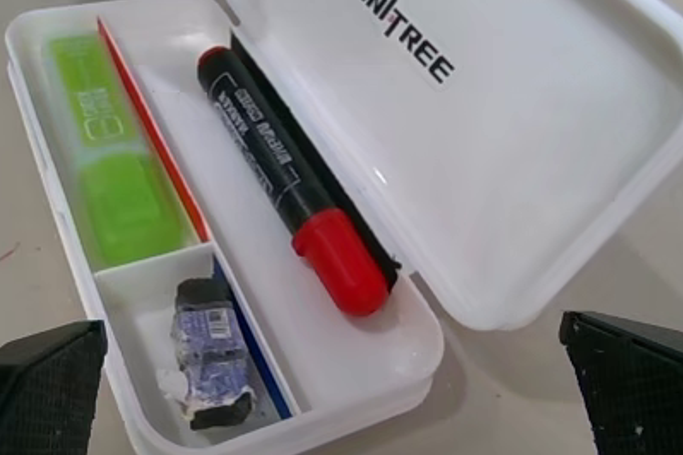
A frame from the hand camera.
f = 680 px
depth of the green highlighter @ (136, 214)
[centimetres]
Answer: 20.5
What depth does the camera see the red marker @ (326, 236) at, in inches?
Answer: 8.1
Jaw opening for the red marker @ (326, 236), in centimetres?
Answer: 1.6
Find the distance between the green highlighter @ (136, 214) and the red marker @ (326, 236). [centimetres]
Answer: 5.8
